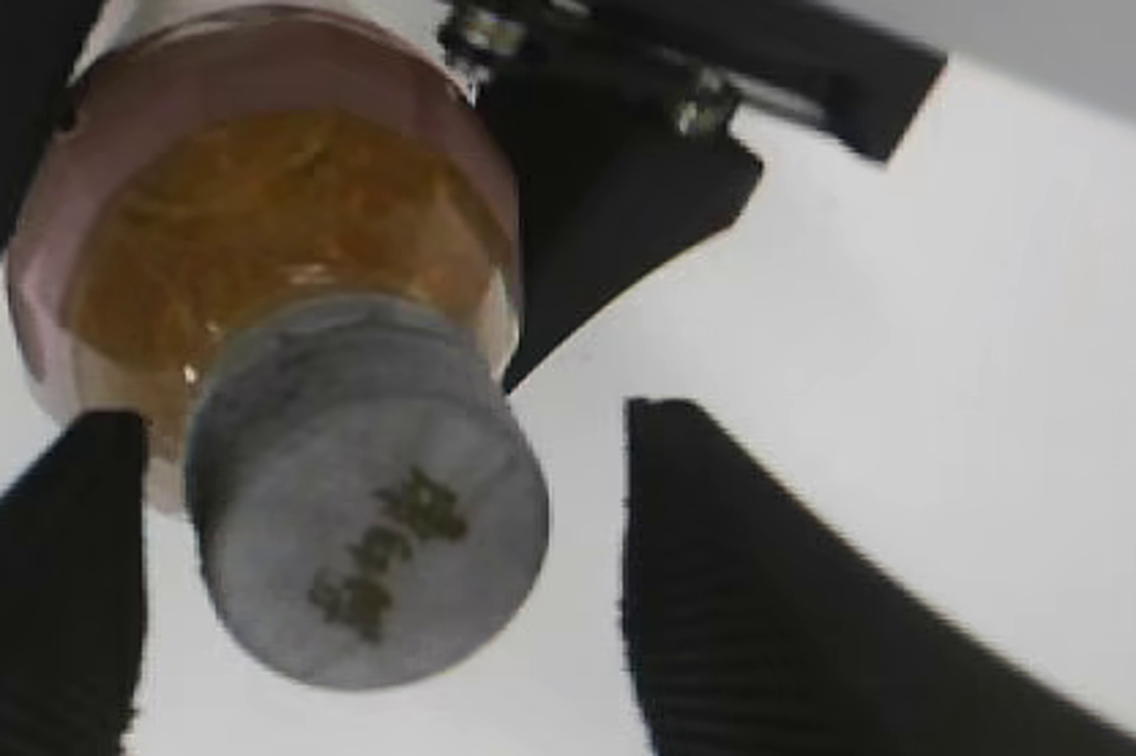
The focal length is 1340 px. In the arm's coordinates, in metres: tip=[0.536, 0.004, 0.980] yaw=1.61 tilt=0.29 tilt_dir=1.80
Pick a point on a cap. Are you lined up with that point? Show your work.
Cap: at (367, 492)
Where the gripper would land: (394, 514)
Offset right in the picture ≈ -0.007 m
Offset up in the picture ≈ 0.011 m
Picture right, in the arm's axes = (cos(yaw), sin(yaw)) = (cos(1.61), sin(1.61)) = (-0.039, 0.999)
Picture up, in the arm's axes = (-sin(yaw), cos(yaw)) = (-0.999, -0.039)
Move = offset right × picture right + offset up × picture up = -0.007 × (-0.039, 0.999) + 0.011 × (-0.999, -0.039) = (-0.011, -0.007) m
Goal = tip + move = (0.536, 0.004) + (-0.011, -0.007) = (0.525, -0.003) m
Distance to move = √((-0.011)² + (-0.007)²) = 0.013 m
Lined up (within 0.02 m)? 0.013 < 0.02, so yes
